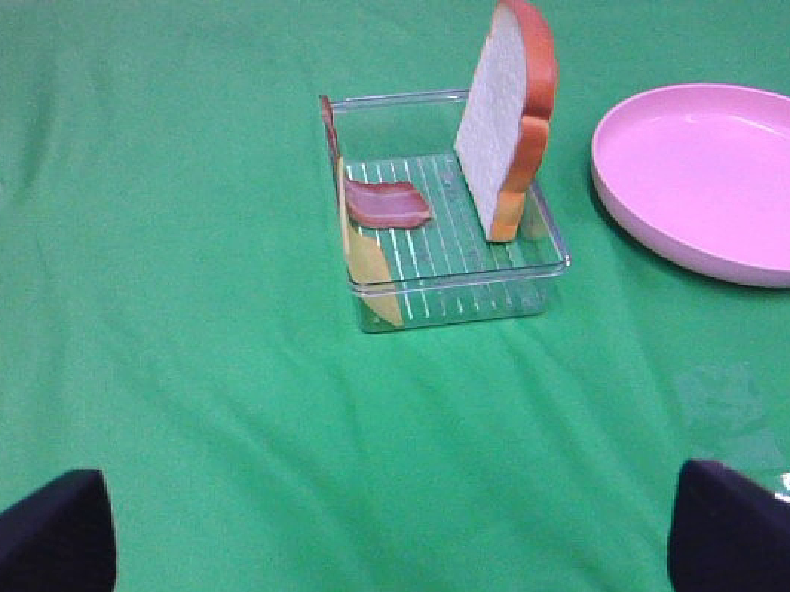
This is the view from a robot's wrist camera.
Measure the sideways offset of the crust seen at <536, 36> from the jaws. I need it in cm. A rough figure will do. Say it as you would aloud. Answer: nine centimetres right
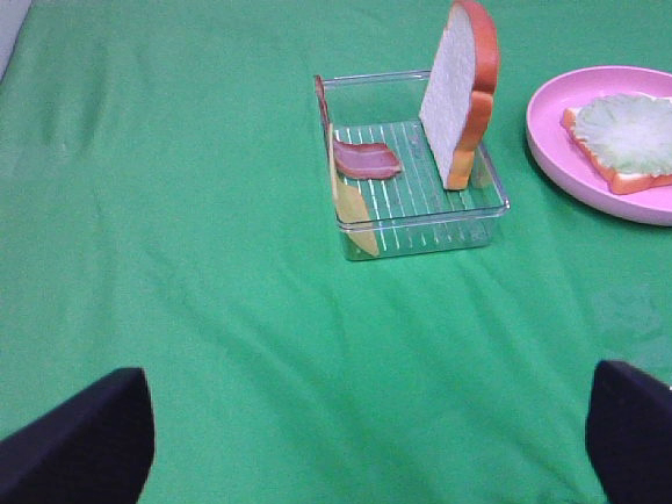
Measure the sideways offset of the crust seen at <622, 185> from the jaws. I need it in cm. A rough figure will do. Say it as you would aloud. Answer: twenty-two centimetres right
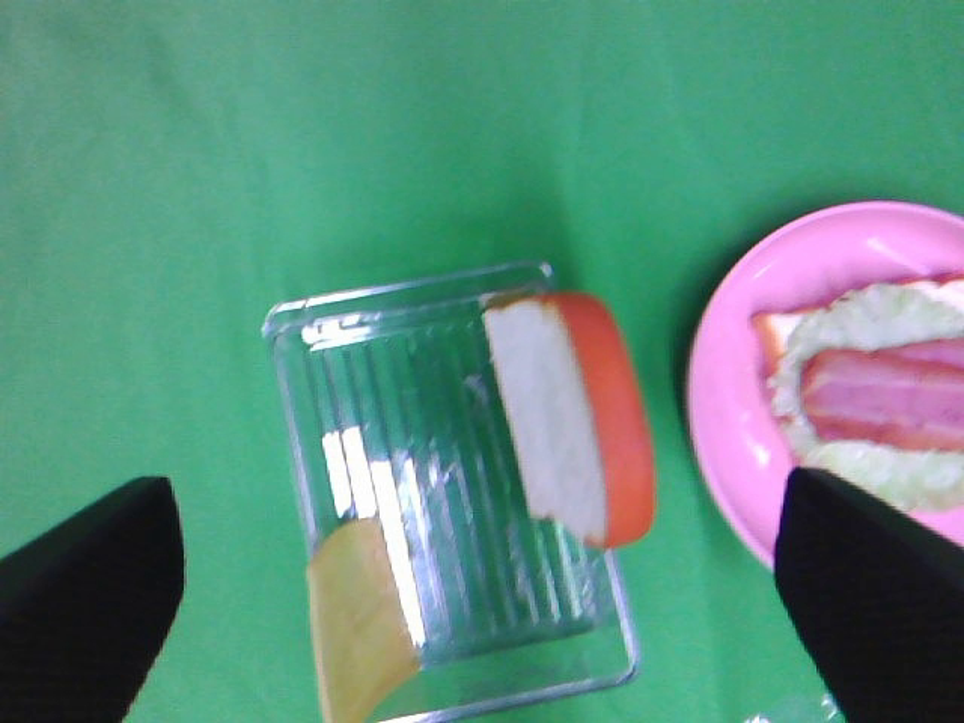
Measure the sideways offset of the plate seen at <845, 247> from the jaws. I need it in cm. A rough figure will do. Say it as you would aloud. Answer: nineteen centimetres right
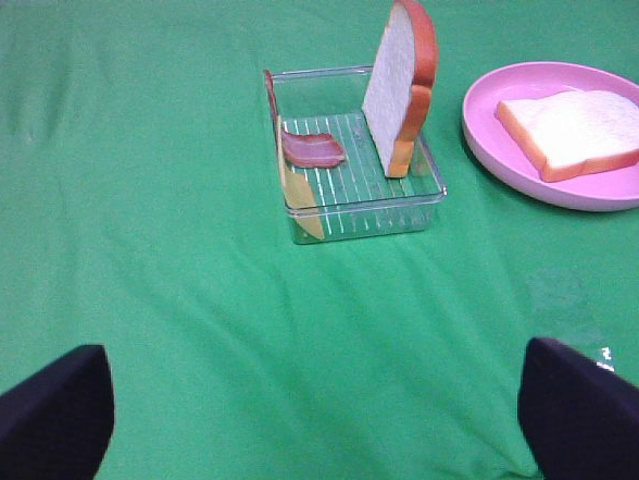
Measure the sideways offset of the crust seen at <422, 26> from the jaws. I need it in cm. A rough figure will do. Say it as you would aloud. Answer: nine centimetres right
